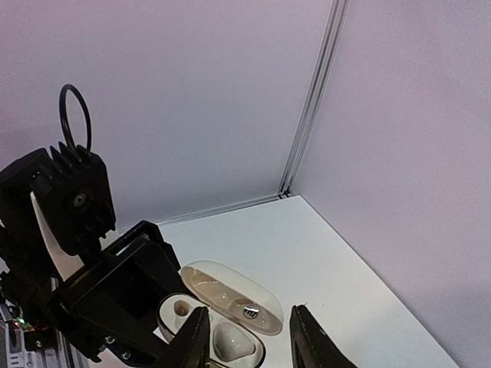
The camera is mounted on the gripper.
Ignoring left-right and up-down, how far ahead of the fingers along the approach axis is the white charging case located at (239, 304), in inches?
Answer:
0.5in
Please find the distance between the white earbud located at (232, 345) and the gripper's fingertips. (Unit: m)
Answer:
0.015m
